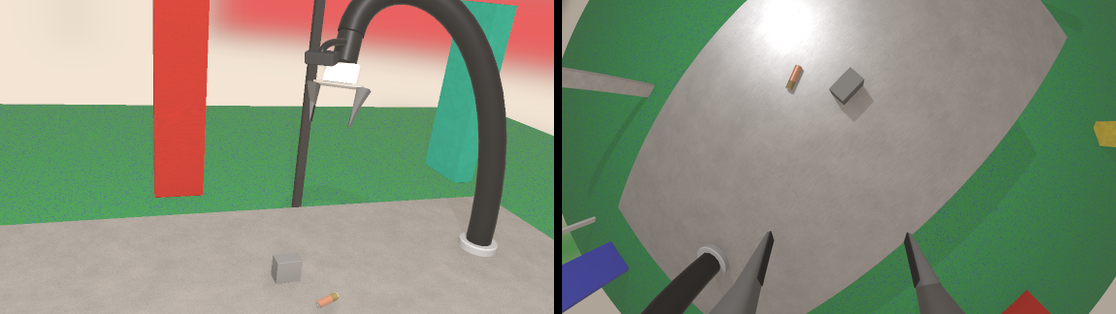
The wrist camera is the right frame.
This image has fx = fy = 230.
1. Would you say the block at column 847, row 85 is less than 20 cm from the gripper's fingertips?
no
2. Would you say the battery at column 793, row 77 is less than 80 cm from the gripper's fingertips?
yes
